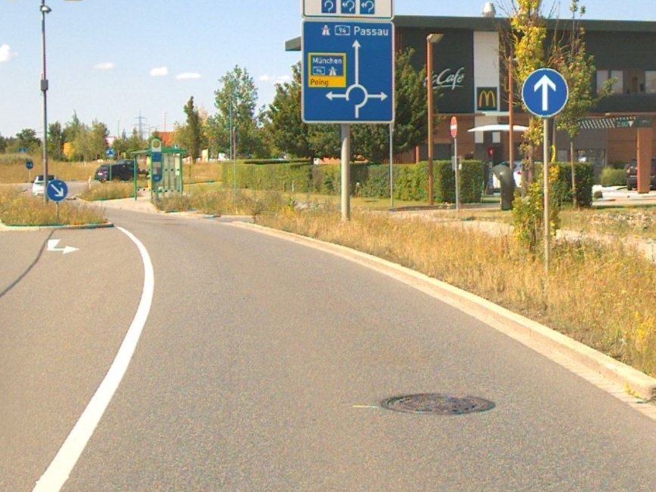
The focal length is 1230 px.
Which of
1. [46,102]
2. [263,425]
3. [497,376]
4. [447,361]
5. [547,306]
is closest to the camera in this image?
[263,425]

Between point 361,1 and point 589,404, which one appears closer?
point 589,404

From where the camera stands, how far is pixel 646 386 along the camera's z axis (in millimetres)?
8532

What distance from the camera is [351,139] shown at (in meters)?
52.6

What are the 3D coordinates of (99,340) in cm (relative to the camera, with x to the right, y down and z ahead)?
(-209, 82, 1139)

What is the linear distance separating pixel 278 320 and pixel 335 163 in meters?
45.2

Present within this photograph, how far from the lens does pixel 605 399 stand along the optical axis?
826 centimetres

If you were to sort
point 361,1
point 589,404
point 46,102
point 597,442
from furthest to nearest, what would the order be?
point 46,102, point 361,1, point 589,404, point 597,442

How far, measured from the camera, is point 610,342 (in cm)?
1028

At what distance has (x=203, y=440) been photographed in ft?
23.6

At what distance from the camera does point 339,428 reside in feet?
24.2

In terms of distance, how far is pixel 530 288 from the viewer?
1302 centimetres

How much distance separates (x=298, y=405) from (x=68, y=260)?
48.1 ft

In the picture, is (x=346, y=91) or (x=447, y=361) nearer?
(x=447, y=361)

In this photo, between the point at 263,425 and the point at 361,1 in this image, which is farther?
the point at 361,1

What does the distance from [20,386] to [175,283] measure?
828 cm

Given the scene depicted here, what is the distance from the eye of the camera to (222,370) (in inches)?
385

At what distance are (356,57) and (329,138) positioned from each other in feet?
67.9

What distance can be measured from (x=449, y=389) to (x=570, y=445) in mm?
1926

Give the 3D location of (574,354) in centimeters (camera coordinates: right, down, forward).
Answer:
(207, 87, 1030)

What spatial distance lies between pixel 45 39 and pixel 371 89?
13.4 metres

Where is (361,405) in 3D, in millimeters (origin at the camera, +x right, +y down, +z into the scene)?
(222, 1011, 8213)

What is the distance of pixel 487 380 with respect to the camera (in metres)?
9.17
